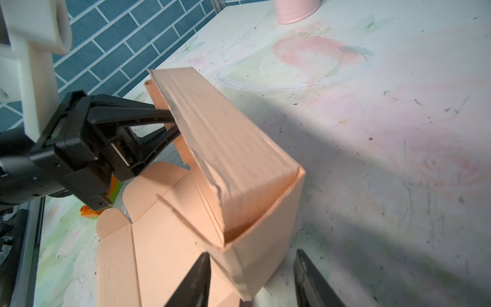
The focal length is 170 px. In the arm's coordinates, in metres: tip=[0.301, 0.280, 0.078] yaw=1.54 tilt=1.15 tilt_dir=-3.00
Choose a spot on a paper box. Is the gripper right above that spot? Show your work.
Paper box: pixel (222, 208)
Spot straight below the gripper: (277, 274)
Error right in the image ≈ 0.009 m (measured in the arm's xy plane; from this camera angle, the point appears left of the landing spot)
Error up in the image ≈ 0.008 m
Image right, in the arm's axes = (cos(yaw), sin(yaw)) = (cos(1.54), sin(1.54)) = (0.031, 1.000)
Image up, in the arm's axes = (-sin(yaw), cos(yaw)) = (-1.000, 0.031)
Move = error right × image right + error up × image up = 0.009 × (0.031, 1.000) + 0.008 × (-1.000, 0.031) = (-0.008, 0.009) m
Goal = tip + move = (0.301, 0.280) + (-0.008, 0.009) = (0.293, 0.289) m
Distance to move = √((-0.008)² + 0.009²) = 0.012 m
Lined up (within 0.02 m)? 0.012 < 0.02, so yes
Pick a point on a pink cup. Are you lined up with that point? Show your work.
Pink cup: pixel (294, 11)
Spot straight below the gripper: (277, 274)
Error right in the image ≈ 0.089 m
Error up in the image ≈ 0.418 m
Image right, in the arm's axes = (cos(yaw), sin(yaw)) = (cos(1.54), sin(1.54)) = (0.031, 1.000)
Image up, in the arm's axes = (-sin(yaw), cos(yaw)) = (-1.000, 0.031)
Move = error right × image right + error up × image up = 0.089 × (0.031, 1.000) + 0.418 × (-1.000, 0.031) = (-0.415, 0.102) m
Goal = tip + move = (0.301, 0.280) + (-0.415, 0.102) = (-0.114, 0.382) m
Distance to move = √((-0.415)² + 0.102²) = 0.427 m
Lined up (within 0.02 m)? 0.427 ≥ 0.02, so no
